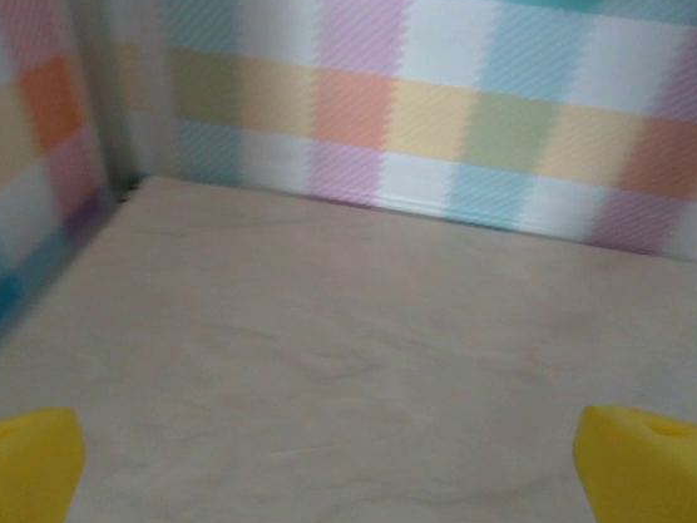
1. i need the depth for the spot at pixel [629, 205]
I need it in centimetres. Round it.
about 58 cm
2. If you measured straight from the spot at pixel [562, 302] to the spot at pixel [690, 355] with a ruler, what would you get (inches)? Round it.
about 5 in
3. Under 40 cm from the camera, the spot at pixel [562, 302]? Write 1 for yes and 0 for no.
0
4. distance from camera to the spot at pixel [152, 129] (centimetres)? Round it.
about 61 cm
